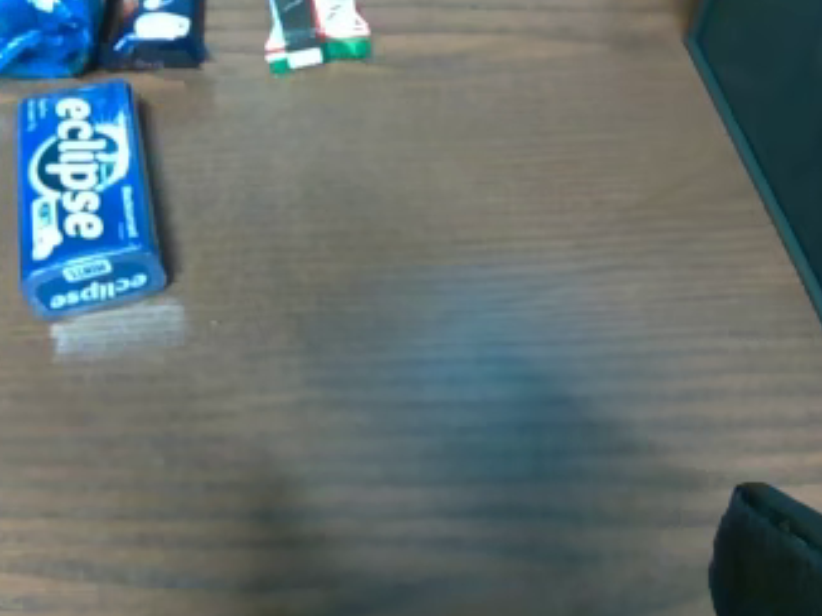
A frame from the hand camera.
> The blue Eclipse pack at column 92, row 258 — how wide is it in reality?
about 3.8 cm
